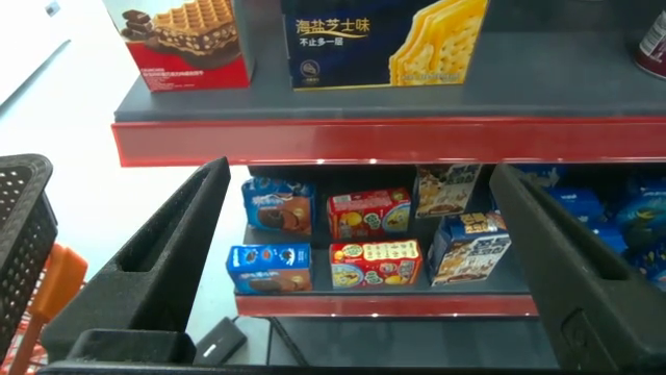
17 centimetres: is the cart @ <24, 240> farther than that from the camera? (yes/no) Yes.
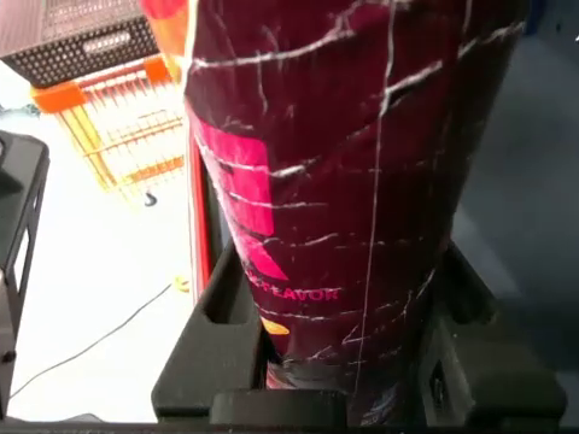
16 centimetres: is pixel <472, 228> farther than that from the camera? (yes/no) Yes.
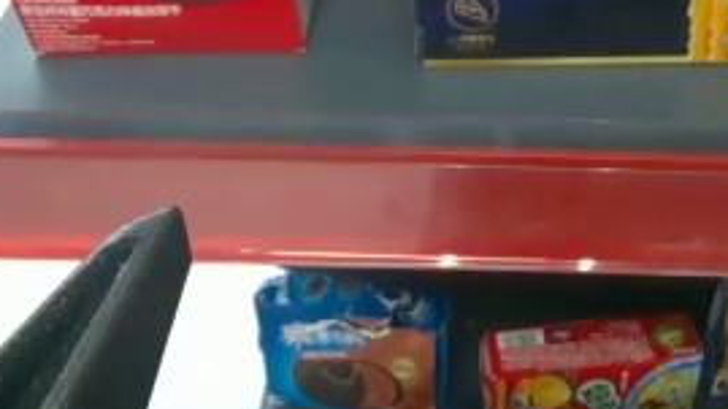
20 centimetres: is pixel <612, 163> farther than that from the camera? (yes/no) Yes.
